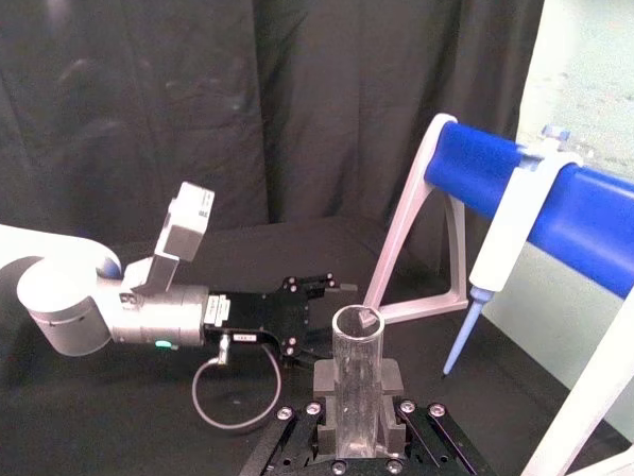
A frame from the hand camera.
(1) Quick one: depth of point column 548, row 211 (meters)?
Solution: 0.328 m
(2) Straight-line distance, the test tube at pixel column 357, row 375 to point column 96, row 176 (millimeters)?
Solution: 705 mm
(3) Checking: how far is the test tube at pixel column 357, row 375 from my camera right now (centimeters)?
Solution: 13.5 cm
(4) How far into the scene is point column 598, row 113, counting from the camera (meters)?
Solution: 0.681 m
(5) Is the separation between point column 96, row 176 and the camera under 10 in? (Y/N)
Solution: N
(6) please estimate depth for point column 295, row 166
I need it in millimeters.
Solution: 808 mm
